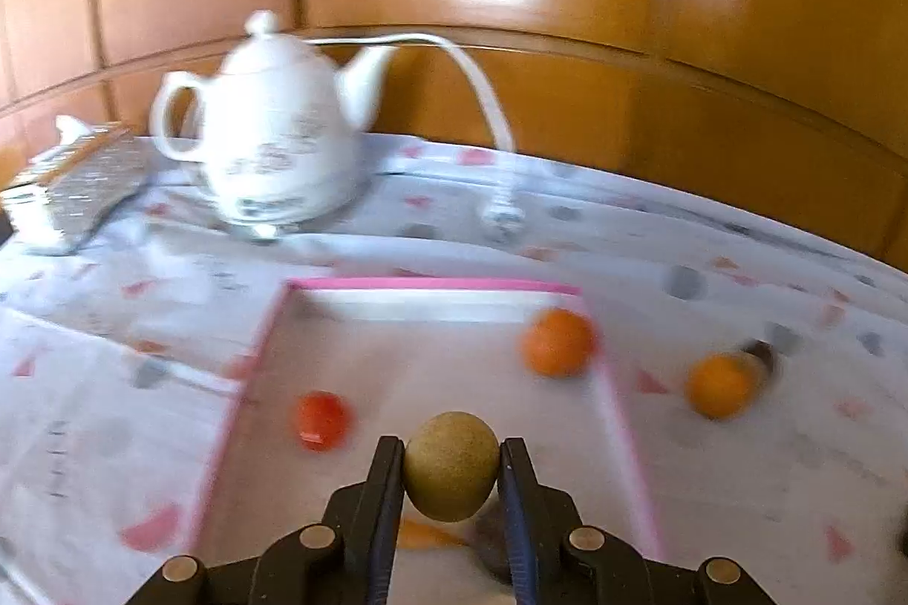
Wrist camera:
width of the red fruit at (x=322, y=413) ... 2.7 centimetres
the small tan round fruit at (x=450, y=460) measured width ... 2.3 centimetres
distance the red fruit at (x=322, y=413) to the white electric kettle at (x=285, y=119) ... 24.4 centimetres
